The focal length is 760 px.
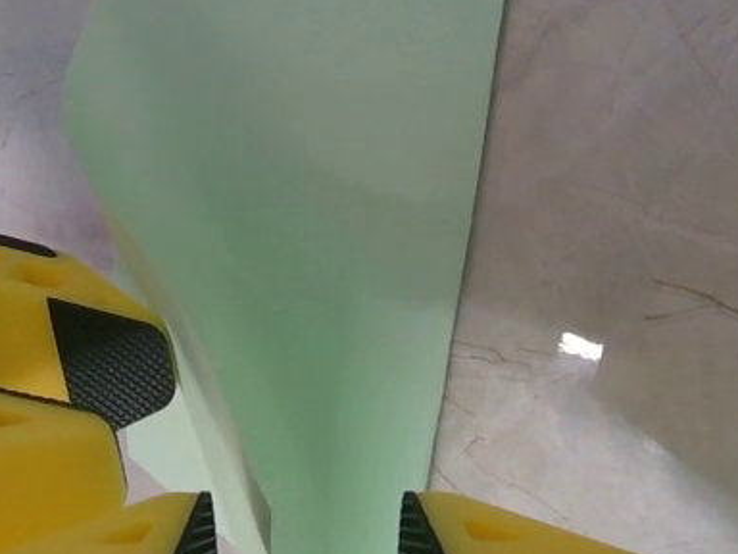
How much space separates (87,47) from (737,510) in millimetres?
145

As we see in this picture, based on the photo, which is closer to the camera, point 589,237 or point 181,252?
point 589,237

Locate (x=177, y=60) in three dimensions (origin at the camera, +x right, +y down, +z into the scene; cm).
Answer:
(-3.6, -4.1, 13.9)

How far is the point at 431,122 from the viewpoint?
0.353 ft

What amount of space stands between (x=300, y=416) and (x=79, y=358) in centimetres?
4.4

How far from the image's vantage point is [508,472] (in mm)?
119

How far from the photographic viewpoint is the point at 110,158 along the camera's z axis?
0.542 ft

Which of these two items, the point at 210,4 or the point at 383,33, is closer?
the point at 383,33

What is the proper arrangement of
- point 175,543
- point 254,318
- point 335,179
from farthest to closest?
point 254,318
point 335,179
point 175,543

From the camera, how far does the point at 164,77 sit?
5.64 inches

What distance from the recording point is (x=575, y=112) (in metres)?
0.094

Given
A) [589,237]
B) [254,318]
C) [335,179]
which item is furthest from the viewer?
[254,318]

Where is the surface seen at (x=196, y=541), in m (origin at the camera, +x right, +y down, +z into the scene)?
(-0.019, 0.029, 0.082)

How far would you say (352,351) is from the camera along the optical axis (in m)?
0.133

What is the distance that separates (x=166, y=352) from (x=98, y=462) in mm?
34

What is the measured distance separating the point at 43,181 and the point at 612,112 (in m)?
0.151

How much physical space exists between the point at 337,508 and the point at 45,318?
0.067 meters

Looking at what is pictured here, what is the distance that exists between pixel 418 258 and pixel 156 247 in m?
0.072

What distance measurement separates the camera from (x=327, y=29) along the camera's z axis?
114 mm

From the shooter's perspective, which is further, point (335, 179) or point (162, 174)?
point (162, 174)

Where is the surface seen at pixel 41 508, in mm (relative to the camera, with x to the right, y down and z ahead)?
(-41, 29, 91)

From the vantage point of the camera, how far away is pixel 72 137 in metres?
0.174

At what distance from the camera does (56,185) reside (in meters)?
0.186
